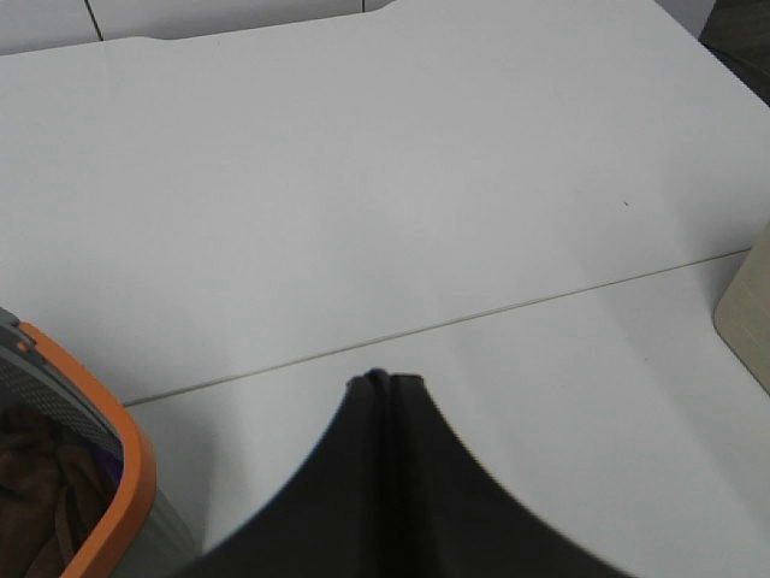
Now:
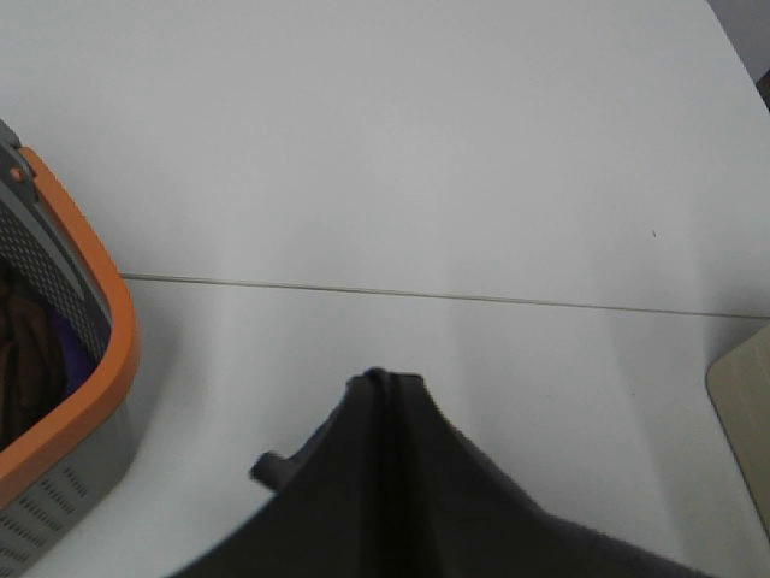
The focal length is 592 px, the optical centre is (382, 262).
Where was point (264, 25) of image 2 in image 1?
[219, 138]
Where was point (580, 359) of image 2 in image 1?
[585, 342]
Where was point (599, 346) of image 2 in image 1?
[600, 323]
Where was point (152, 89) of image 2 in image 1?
[138, 227]
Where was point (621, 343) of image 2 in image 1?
[620, 315]
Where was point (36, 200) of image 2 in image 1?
[44, 362]
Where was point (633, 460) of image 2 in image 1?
[662, 421]
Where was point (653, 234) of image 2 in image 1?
[624, 202]
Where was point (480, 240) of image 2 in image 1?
[461, 261]
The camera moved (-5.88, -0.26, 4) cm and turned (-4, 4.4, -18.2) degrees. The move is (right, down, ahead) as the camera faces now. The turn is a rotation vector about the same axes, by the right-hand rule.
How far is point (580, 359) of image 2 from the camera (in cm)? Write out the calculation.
Match in image 1: (585, 342)
Lens distortion: small
Corrected for the turn = (585, 342) rotated by (4, -4.4, 18.2) degrees = (507, 350)
Parallax in x = 507 - 580 = -73 px
Pixels from centre = 507 - 382 = 125 px
Depth = (focal length * move right - pixels from centre * move ahead) / parallax = (592 * (-5.88) - 125 * 4) / (-73) = (-3480.96 - 500) / (-73) = -3980.96 / (-73) = 54.5 cm
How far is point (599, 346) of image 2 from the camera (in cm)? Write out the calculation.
Match in image 1: (600, 323)
Lens distortion: small
Corrected for the turn = (600, 323) rotated by (4, -4.4, 18.2) degrees = (527, 337)
Parallax in x = 527 - 599 = -72 px
Pixels from centre = 527 - 382 = 145 px
Depth = (focal length * move right - pixels from centre * move ahead) / parallax = (592 * (-5.88) - 145 * 4) / (-72) = (-3480.96 - 580) / (-72) = -4060.96 / (-72) = 56.4 cm
